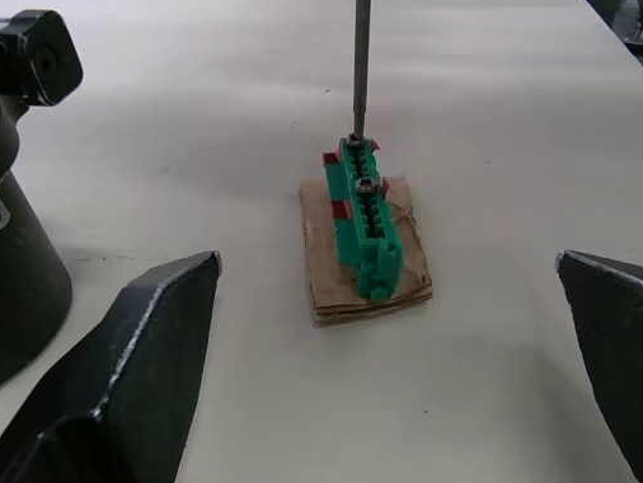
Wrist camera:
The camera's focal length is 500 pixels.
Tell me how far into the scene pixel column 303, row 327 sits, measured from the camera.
11.0 cm
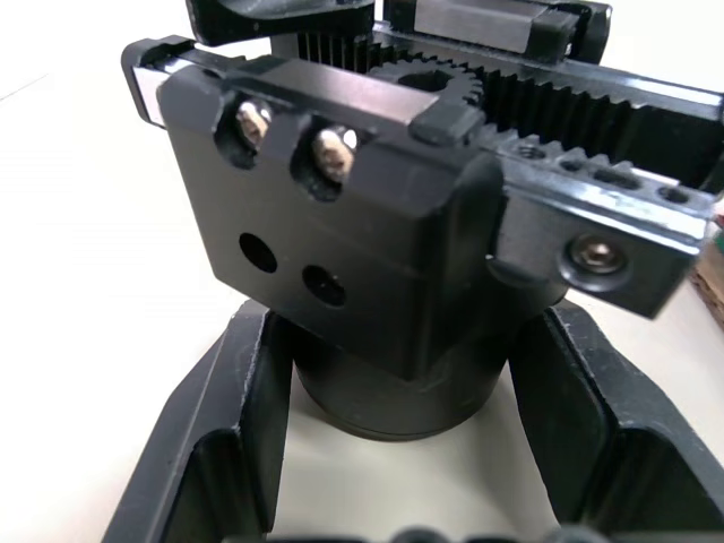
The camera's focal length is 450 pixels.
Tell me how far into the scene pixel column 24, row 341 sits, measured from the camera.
10.5 cm
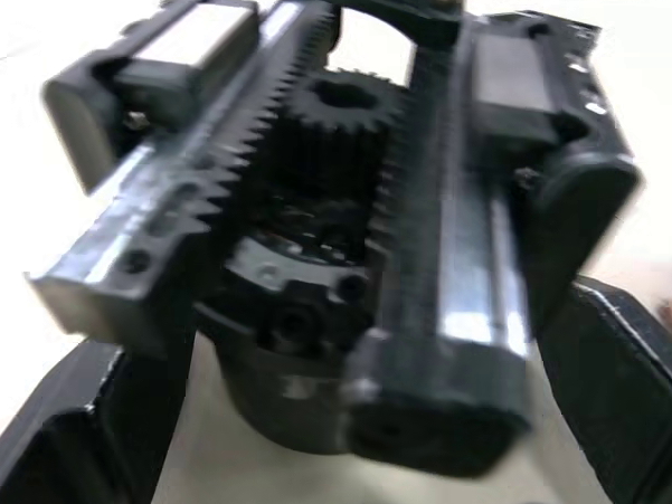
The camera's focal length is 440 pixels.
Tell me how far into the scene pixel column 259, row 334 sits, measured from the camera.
5.6 cm
